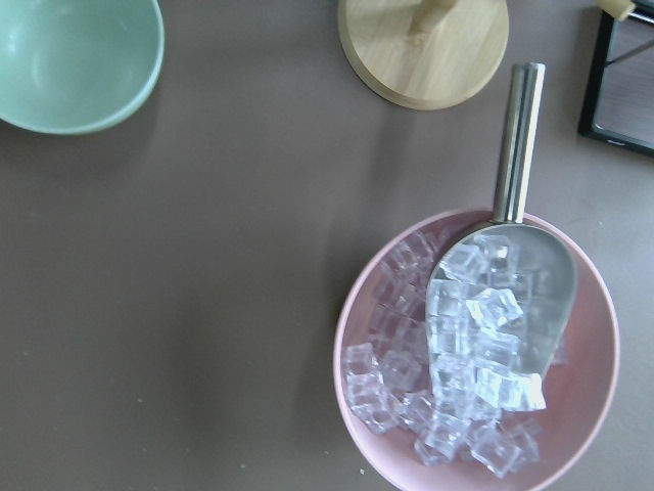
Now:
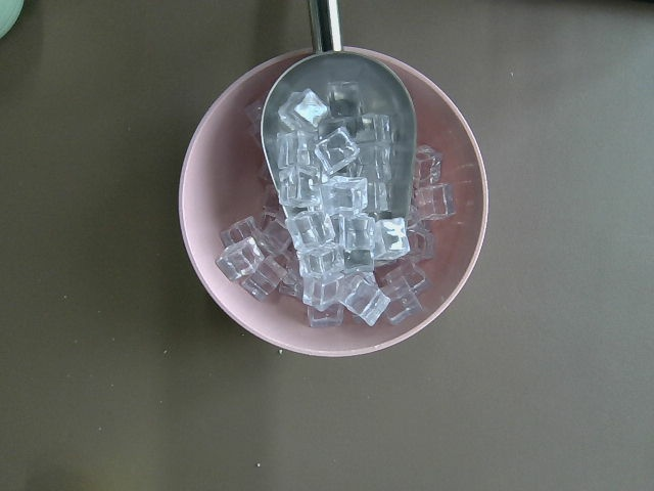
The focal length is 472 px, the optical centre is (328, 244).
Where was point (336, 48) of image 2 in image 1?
[519, 220]
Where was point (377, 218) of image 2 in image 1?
[518, 375]
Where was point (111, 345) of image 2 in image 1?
[188, 453]
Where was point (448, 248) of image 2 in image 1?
[558, 397]
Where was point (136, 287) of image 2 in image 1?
[223, 394]
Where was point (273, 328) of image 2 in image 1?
[404, 474]
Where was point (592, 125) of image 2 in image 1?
out of view
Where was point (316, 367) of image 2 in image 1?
[396, 489]
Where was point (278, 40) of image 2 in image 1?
[400, 161]
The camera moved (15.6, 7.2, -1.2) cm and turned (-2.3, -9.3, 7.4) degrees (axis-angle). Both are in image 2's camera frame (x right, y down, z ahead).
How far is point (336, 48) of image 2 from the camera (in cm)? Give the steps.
Same point in image 1: (519, 220)
Lens distortion: small
Corrected for the turn = (519, 220) rotated by (2.3, 9.3, -7.4) degrees = (610, 166)
Parallax in x = 610 − 336 = 274 px
Pixels from centre = 610 − 328 = 282 px
Depth = (focal length × move right − pixels from centre × move ahead) / parallax = (472 × 15.6 − 282 × (-1.2)) / 274 = (7363.2 − (-338.4)) / 274 = 7701.6 / 274 = 28.1 cm
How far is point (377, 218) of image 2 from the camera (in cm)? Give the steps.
Same point in image 1: (518, 375)
Lens distortion: small
Corrected for the turn = (518, 375) rotated by (2.3, 9.3, -7.4) degrees = (627, 333)
Parallax in x = 627 − 377 = 250 px
Pixels from centre = 627 − 328 = 299 px
Depth = (focal length × move right − pixels from centre × move ahead) / parallax = (472 × 15.6 − 299 × (-1.2)) / 250 = (7363.2 − (-358.8)) / 250 = 7722 / 250 = 30.9 cm
